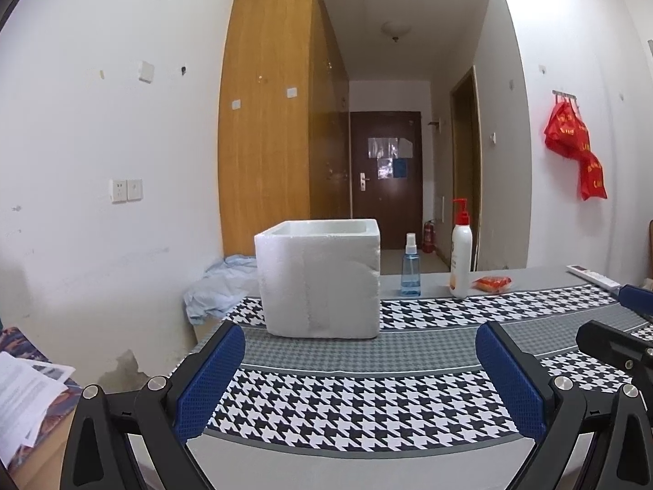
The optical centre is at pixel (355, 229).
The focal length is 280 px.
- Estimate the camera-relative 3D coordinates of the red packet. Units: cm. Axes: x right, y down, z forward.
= (28.6, 9.2, 55.2)
